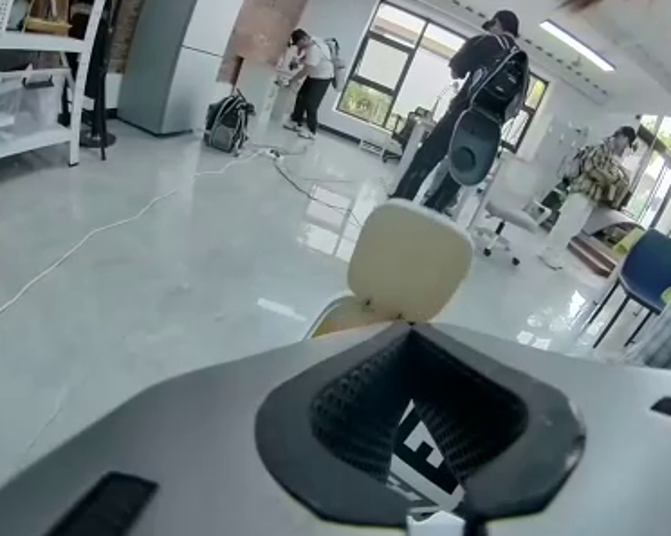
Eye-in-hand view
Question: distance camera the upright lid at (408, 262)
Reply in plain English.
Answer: Relative to the camera, the upright lid at (408, 262) sits at a depth of 46.9 cm.

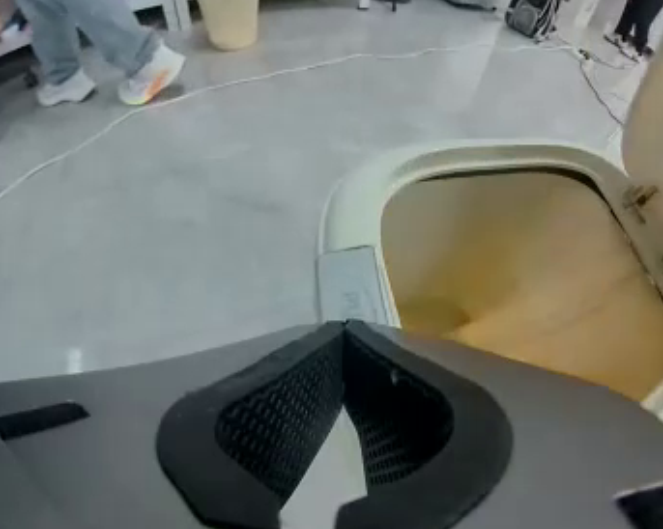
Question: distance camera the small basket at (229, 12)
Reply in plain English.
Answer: Relative to the camera, the small basket at (229, 12) sits at a depth of 77.1 cm.

